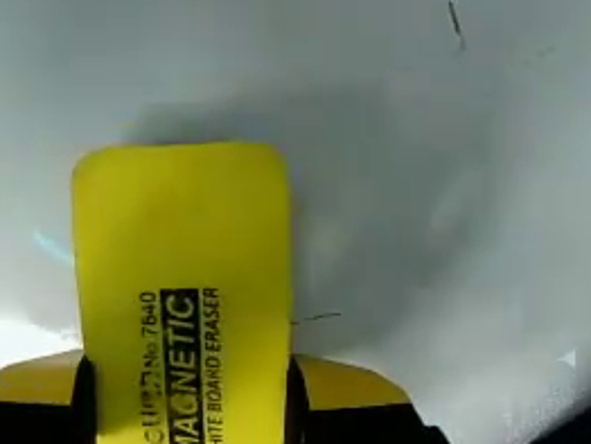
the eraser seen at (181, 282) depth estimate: 9.5 cm
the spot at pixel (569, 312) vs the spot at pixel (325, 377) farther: the spot at pixel (569, 312)
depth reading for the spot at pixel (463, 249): 14.5 cm
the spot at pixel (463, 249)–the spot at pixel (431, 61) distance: 5.9 cm
